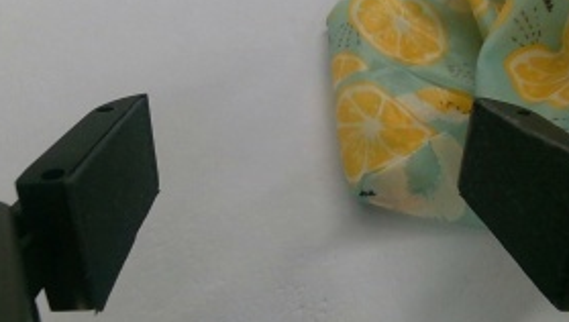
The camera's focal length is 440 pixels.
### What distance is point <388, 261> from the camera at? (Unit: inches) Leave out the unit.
6.7

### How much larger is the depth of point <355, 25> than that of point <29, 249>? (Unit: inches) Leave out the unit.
5.1

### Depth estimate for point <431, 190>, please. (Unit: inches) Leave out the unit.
6.3

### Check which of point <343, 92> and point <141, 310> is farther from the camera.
point <343, 92>

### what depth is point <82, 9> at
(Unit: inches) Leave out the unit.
9.0

